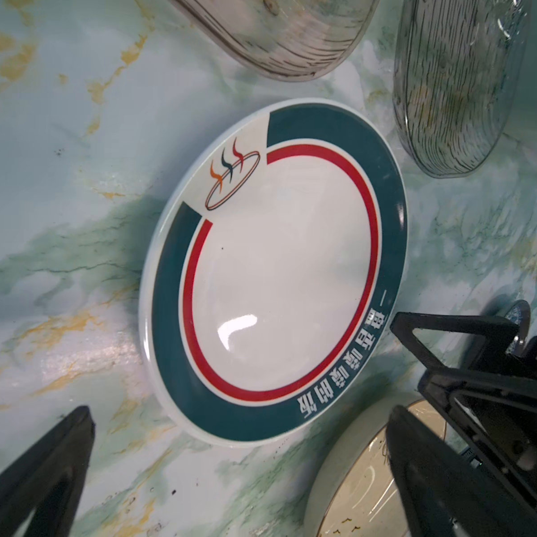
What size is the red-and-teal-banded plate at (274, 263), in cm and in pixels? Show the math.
Physical span ≈ 17.7 cm
Edges: (220, 444), (325, 100)
Span in the image = √((325 - 220)² + (444 - 100)²) = 360 px
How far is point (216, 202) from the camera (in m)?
0.143
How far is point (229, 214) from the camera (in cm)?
15.0
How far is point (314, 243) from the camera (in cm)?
18.7
